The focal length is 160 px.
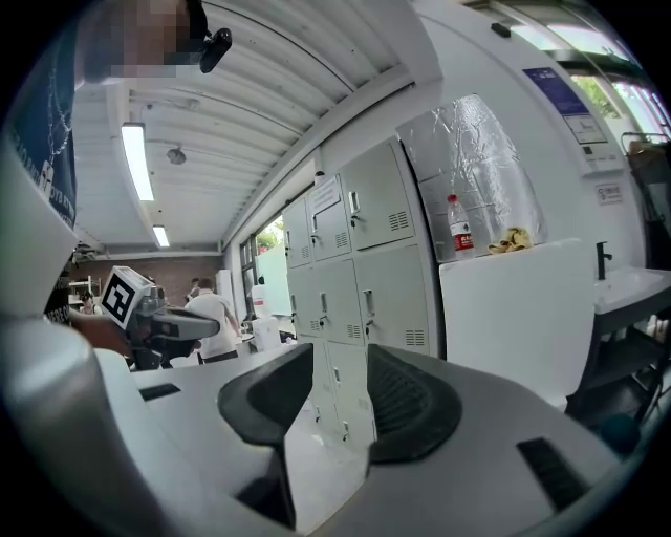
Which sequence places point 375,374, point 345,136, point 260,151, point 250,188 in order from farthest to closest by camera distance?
point 250,188, point 260,151, point 345,136, point 375,374

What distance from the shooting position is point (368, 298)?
2.190 ft

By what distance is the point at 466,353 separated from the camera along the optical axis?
14.82 inches

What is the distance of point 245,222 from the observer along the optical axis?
3.029m

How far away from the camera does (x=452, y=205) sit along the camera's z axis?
46.3cm

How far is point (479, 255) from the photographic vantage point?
1.385 feet

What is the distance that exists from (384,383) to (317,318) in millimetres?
866

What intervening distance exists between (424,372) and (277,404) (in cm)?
7.3

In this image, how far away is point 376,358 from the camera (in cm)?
9.1

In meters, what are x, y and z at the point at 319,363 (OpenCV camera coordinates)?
(-0.118, 0.627, 0.926)

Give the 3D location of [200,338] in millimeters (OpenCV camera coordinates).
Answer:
(-218, 115, 193)

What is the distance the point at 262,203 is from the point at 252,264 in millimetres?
1790

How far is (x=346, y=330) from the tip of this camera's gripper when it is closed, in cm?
71.3

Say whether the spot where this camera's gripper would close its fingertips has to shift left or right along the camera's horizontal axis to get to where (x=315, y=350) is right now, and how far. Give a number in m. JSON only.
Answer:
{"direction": "left", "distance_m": 0.137}

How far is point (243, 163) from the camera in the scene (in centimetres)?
169.9

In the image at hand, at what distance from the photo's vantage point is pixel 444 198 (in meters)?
0.510

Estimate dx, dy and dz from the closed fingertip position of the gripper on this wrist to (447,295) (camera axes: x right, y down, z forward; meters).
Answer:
(0.340, 0.034, 0.315)

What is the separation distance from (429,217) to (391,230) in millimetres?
158

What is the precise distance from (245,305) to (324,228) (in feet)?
13.817

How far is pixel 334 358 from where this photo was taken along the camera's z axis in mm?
833

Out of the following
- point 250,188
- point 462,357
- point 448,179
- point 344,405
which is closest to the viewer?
point 462,357

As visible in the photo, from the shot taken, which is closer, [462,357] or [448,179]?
[462,357]

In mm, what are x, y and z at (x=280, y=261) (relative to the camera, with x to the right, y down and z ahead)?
(-1007, -85, 2701)

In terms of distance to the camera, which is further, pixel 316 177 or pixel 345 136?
pixel 345 136

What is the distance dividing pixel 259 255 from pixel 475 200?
146.39 inches

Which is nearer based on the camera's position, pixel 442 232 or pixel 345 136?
pixel 442 232

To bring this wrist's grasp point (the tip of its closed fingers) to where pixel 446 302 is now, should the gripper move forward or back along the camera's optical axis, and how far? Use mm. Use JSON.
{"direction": "forward", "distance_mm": 318}
